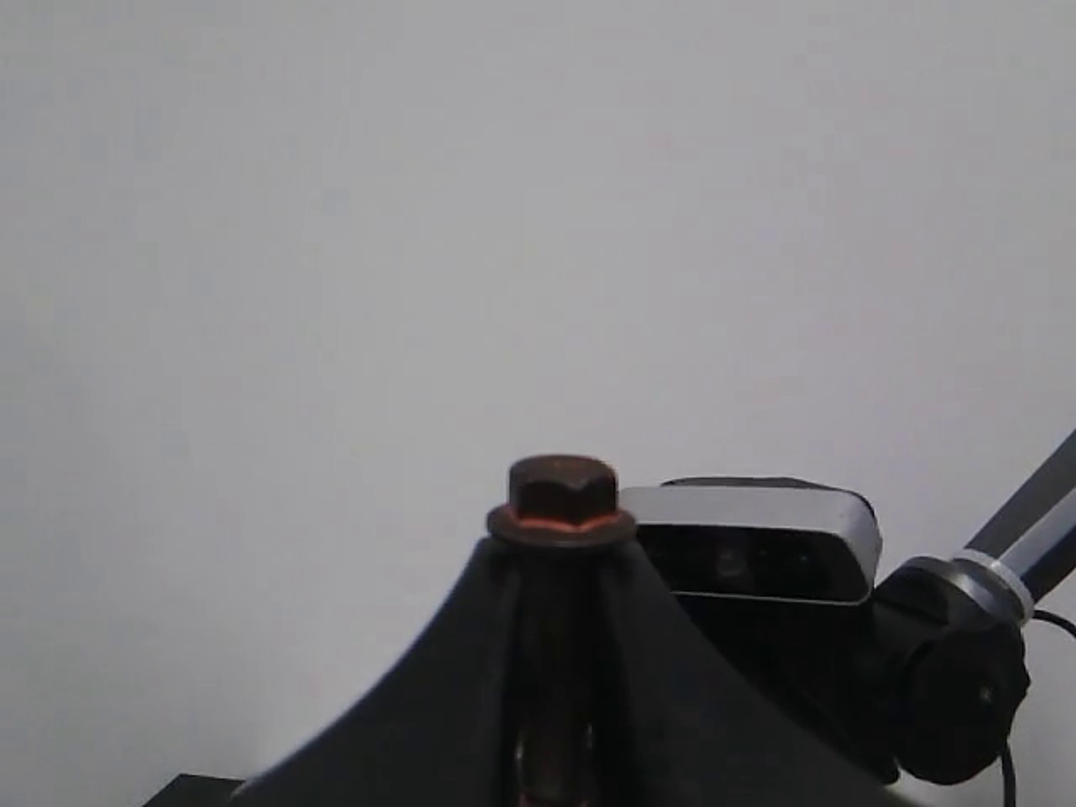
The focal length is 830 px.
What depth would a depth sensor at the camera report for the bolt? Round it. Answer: 0.11 m
